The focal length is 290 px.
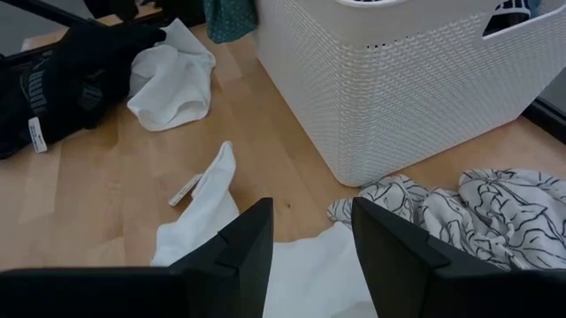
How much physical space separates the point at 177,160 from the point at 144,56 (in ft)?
0.701

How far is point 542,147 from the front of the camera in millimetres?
341

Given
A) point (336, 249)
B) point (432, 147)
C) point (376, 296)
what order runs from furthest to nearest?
point (432, 147) > point (336, 249) > point (376, 296)

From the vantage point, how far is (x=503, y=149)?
0.345 metres

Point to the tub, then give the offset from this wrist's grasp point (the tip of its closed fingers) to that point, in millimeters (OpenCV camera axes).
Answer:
[398, 80], offset (69, -76, 95)

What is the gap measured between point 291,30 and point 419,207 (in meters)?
0.207

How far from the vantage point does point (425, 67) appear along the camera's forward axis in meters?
0.205

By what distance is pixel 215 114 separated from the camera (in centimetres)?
44.6

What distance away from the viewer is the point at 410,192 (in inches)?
11.58

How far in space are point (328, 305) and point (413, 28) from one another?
0.211 meters

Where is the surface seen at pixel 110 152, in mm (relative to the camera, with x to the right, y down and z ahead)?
(-262, -13, 422)

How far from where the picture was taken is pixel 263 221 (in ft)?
0.273

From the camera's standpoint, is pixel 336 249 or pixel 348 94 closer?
pixel 348 94

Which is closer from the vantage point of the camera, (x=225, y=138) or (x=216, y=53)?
(x=225, y=138)

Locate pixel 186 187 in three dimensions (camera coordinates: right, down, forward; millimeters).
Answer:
(-126, 34, 358)

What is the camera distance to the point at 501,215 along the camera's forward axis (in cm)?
23.2

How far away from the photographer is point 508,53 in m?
0.233

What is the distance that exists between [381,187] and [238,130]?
0.732ft
